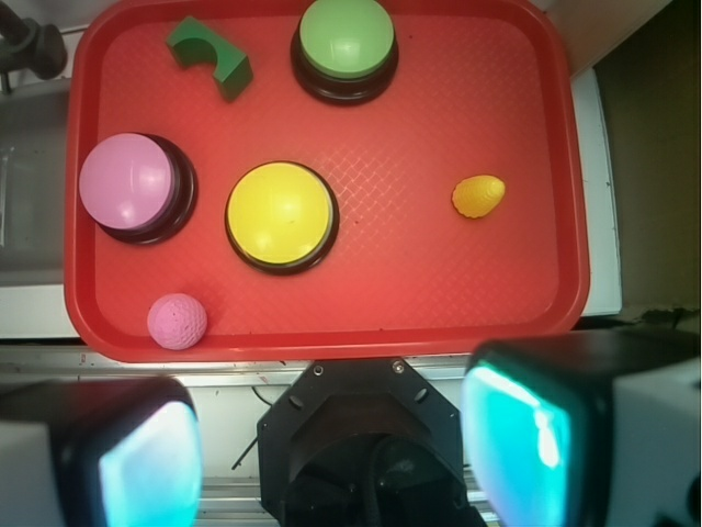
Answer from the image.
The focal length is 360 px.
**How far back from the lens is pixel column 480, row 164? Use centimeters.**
29.8 cm.

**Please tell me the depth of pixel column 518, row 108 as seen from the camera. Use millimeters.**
301 mm.

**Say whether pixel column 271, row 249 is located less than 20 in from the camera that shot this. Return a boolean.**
True

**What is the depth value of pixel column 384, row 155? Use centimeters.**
29.7 cm.

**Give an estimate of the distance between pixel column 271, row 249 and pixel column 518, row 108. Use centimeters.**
24.2 cm.

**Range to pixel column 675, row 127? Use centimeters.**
23.5 cm.

